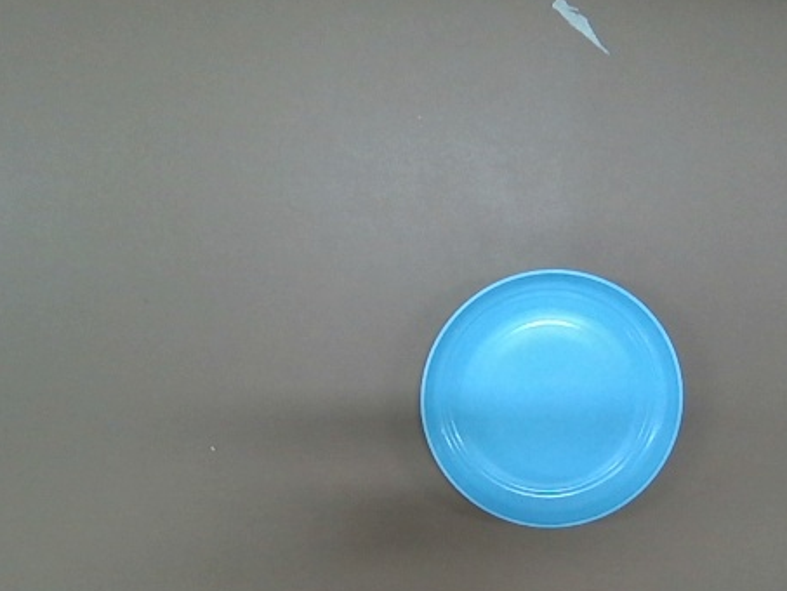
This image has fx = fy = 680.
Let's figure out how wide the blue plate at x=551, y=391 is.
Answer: roughly 0.197 m
